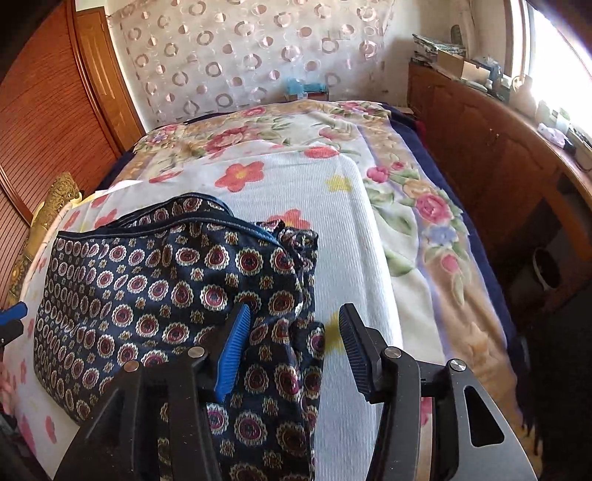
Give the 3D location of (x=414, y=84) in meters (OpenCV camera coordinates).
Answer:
(0.990, -1.378, 1.314)

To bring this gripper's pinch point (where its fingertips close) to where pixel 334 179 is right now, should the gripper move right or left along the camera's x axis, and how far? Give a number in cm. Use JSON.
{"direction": "right", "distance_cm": 6.0}

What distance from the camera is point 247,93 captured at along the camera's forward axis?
1724mm

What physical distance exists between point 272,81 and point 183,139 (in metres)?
1.106

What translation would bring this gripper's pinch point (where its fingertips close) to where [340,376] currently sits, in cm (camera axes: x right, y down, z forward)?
(3.9, 6.9, 4.6)

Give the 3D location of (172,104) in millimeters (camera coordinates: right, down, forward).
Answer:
(-1223, -1504, 1750)

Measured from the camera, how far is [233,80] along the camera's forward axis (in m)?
1.606

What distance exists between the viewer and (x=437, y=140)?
122.2 centimetres

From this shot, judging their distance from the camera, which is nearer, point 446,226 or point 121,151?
point 446,226

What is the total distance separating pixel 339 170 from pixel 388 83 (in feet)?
6.535

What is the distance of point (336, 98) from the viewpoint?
5.670ft

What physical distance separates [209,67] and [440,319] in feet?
7.758

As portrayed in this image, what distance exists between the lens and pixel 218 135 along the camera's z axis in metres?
1.051

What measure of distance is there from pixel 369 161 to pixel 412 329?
0.636 meters

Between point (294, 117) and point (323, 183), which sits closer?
point (323, 183)

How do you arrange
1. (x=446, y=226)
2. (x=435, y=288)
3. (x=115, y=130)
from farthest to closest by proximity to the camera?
(x=115, y=130) → (x=446, y=226) → (x=435, y=288)

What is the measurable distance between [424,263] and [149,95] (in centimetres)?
268.2

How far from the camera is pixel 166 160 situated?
0.967m

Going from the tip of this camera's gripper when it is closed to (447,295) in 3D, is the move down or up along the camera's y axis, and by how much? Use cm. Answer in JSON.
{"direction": "down", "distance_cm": 6.4}

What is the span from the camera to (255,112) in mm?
1181

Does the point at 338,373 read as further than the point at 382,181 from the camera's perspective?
No

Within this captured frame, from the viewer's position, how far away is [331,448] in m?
0.137

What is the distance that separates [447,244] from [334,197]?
0.455 meters

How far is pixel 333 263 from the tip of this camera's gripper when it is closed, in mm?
123

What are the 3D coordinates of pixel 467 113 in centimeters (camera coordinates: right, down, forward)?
(97.5, -78.3, 82.7)

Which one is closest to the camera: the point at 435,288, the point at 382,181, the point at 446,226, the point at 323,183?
the point at 323,183

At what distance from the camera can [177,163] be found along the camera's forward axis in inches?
36.55
